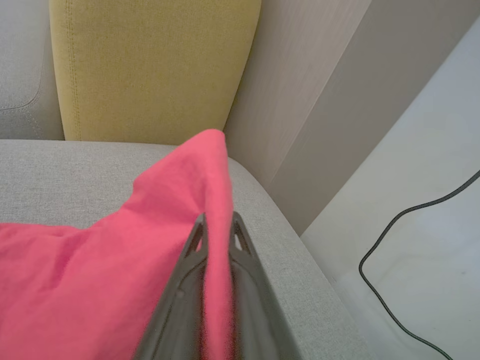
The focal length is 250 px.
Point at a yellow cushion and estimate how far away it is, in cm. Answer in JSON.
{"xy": [152, 54], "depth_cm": 35.8}
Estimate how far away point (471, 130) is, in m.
0.382
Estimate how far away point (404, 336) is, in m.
0.480
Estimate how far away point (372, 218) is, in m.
0.532
